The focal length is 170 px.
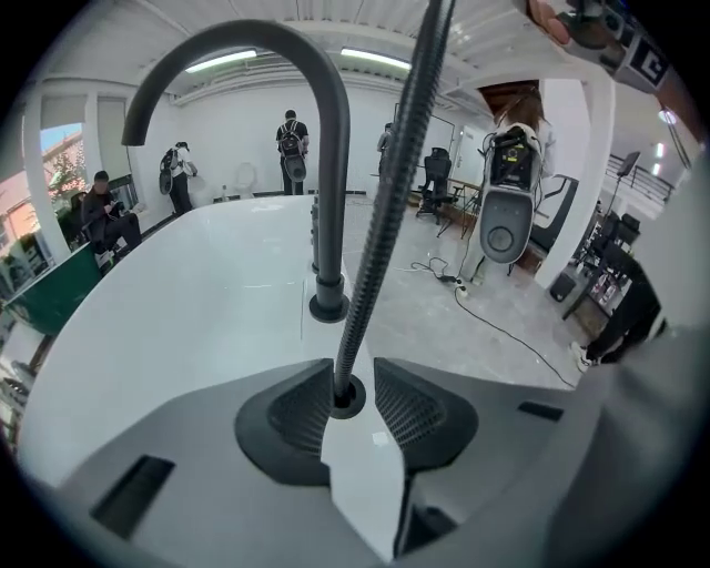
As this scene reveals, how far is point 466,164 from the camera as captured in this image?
3.564 m

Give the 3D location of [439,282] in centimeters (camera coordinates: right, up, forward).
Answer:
(66.7, -2.4, 123.0)

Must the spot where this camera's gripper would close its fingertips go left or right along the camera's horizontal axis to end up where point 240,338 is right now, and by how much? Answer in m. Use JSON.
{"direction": "left", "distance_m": 0.457}

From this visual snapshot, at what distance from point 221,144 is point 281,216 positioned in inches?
146.44

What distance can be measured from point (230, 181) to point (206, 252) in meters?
3.494

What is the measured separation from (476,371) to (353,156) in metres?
4.024

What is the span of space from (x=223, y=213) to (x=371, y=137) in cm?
366.0

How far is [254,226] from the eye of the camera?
0.747m

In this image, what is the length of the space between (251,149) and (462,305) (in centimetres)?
427.3

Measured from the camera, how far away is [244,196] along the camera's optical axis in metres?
2.731

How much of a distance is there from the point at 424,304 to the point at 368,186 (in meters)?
3.382

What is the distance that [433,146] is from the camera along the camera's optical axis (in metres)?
2.137

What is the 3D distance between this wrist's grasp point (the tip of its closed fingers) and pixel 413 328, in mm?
857

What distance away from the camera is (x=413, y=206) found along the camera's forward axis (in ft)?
10.415

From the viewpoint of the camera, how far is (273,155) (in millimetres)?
2781

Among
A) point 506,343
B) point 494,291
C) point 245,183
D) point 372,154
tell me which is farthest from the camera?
point 372,154

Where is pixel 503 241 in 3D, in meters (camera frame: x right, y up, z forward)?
(0.928, 0.238, 0.835)

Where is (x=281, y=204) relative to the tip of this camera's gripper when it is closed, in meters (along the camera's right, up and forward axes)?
(-0.372, 0.426, 0.651)

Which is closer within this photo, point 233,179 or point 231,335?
point 231,335

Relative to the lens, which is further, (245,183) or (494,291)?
(245,183)

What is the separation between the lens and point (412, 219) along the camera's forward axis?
2483 mm

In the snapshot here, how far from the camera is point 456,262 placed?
151.3 centimetres

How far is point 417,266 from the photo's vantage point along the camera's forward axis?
138.8 cm

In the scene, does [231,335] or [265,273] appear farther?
[265,273]

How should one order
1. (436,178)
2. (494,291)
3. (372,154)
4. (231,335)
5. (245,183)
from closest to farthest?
(231,335)
(494,291)
(436,178)
(245,183)
(372,154)

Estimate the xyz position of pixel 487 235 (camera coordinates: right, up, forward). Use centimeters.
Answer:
(84.4, 27.7, 88.6)

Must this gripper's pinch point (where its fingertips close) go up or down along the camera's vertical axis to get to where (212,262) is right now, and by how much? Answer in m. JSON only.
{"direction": "up", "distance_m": 0.140}
